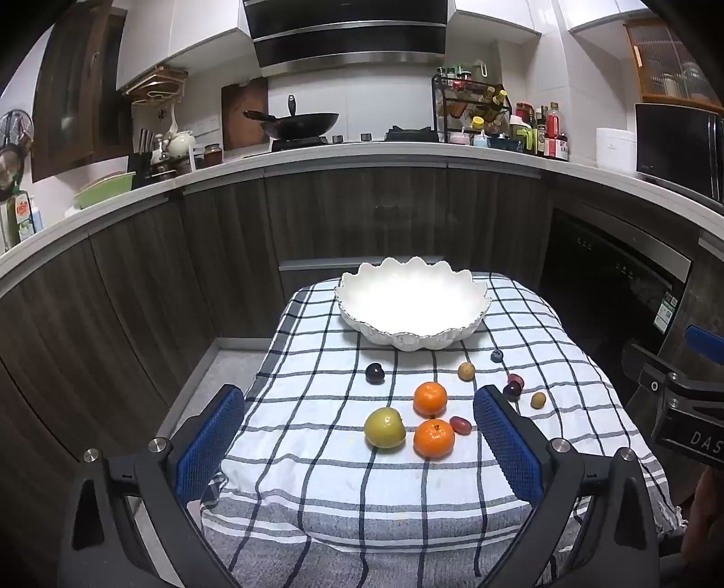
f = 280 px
The green-yellow apple at (385,428) and the white scalloped bowl at (412,312) are 11.7in apart.
Checking the white scalloped bowl at (412,312) against the small red grape at (460,426), the one with less depth is the small red grape.
The distance from the camera to the tabletop at (565,361) is 14.5in.
From the viewpoint of this photo, the green-yellow apple at (385,428) is 11.0in away.
Looking through the camera, pixel (208,348) is about 43.6in away.
From the look of it, pixel (433,508) is 8.7in from the camera.
